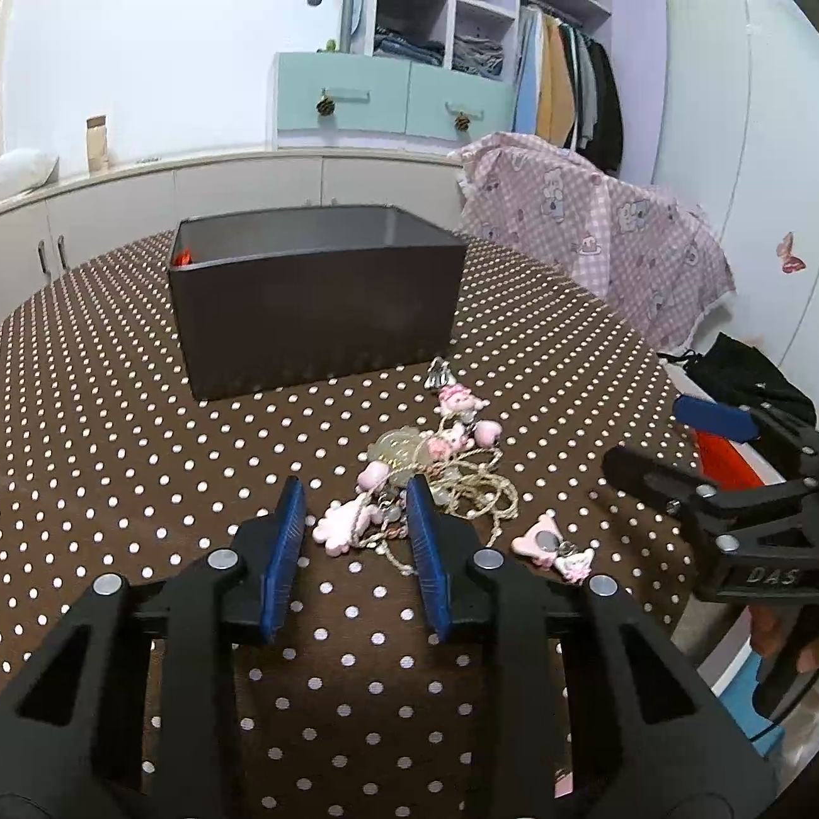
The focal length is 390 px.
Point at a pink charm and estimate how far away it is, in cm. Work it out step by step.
Pixel: (334, 530)
Edge pixels: (327, 510), (359, 536)
Size in the image = √((359 − 327)² + (536 − 510)²) = 41 px
True size ≈ 1.4 cm
Distance = focal length × true size ÷ size in the image = 390 × 1.4 ÷ 41 = 13.3 cm
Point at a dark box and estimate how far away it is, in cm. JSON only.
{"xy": [288, 297], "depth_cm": 15.9}
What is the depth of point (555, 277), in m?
0.344
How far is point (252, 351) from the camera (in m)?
0.169
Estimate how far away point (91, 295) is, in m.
0.268
